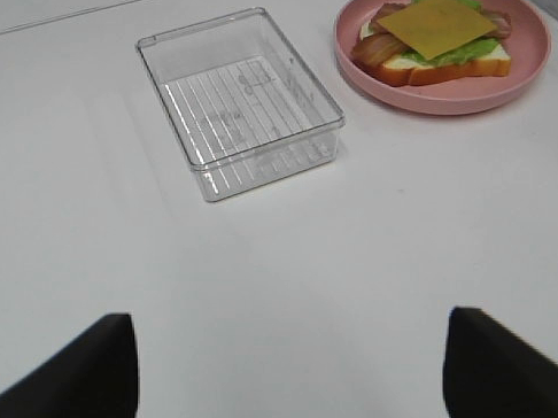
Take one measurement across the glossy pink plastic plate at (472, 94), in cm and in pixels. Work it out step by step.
True size: about 20.3 cm
Edge pixels: (335, 45), (549, 45)
Apparent size = 549 - 335 = 214 px
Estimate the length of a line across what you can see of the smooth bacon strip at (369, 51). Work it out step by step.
True size: about 4.6 cm
Edge pixels: (353, 61), (396, 38)
Apparent size = sqrt((396 - 353)^2 + (61 - 38)^2) = 49 px
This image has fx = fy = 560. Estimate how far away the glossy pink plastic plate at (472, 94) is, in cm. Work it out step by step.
Distance from the camera = focal length * true size / apparent size = 560 * 20.3 / 214 = 53.1 cm
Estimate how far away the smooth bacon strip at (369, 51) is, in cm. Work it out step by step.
Distance from the camera = focal length * true size / apparent size = 560 * 4.6 / 49 = 52.6 cm
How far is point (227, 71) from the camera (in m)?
0.585
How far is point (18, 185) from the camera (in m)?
0.491
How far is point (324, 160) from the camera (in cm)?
49.1
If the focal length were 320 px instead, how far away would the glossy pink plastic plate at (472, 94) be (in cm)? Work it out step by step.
Distance from the camera = focal length * true size / apparent size = 320 * 20.3 / 214 = 30.4 cm
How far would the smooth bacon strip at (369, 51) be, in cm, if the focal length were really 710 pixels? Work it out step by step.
Distance from the camera = focal length * true size / apparent size = 710 * 4.6 / 49 = 66.7 cm
